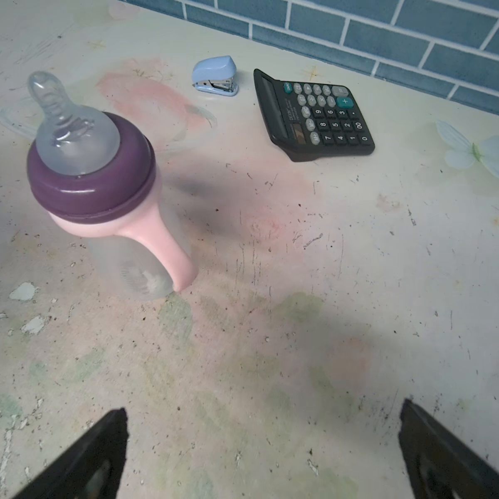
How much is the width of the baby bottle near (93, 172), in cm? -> roughly 6.8 cm
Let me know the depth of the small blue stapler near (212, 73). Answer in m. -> roughly 0.381 m
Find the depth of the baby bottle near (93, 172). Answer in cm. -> roughly 14.5 cm
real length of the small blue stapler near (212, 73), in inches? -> roughly 2.4 in
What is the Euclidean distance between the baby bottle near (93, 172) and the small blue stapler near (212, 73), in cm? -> roughly 30.6 cm
